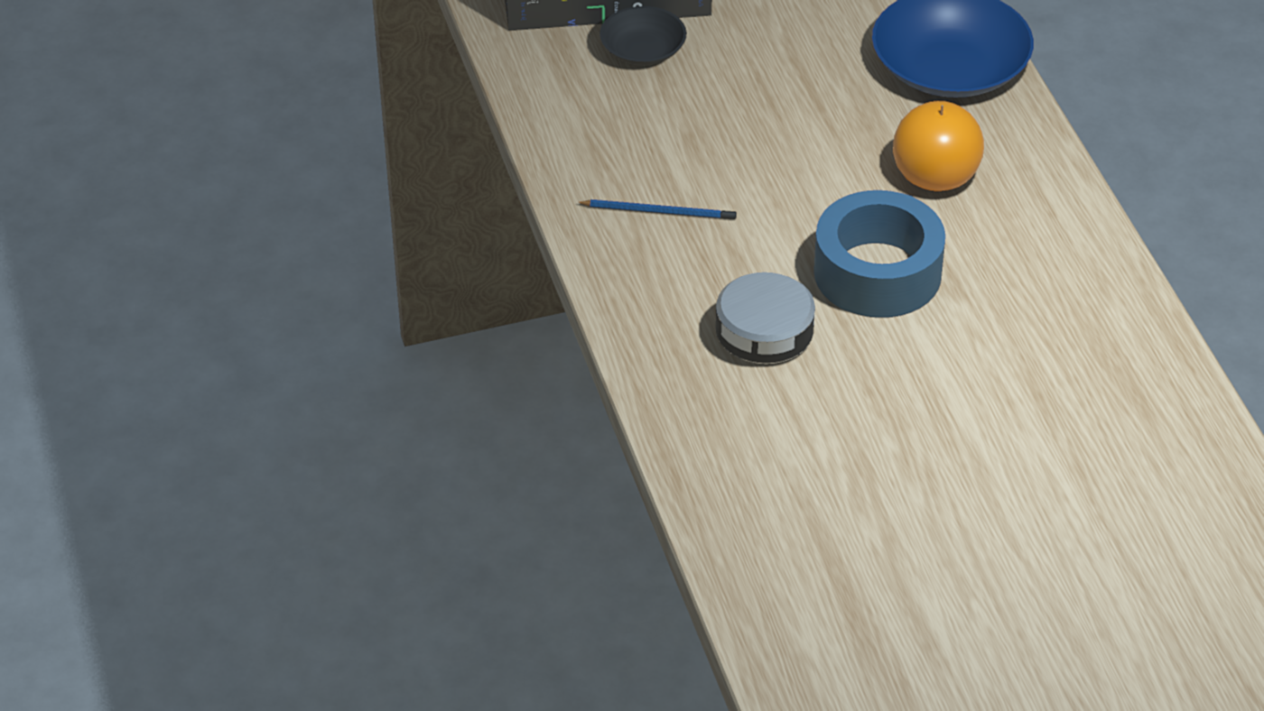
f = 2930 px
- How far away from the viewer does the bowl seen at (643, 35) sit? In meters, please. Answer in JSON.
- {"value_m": 2.82}
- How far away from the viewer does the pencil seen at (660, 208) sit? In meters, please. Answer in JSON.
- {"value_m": 2.64}
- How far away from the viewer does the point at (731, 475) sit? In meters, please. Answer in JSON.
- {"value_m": 2.42}
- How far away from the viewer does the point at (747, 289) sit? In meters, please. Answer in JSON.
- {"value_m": 2.53}
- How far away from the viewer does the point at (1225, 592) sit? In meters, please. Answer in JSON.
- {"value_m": 2.33}
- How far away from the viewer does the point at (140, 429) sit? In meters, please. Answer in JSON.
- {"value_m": 3.54}
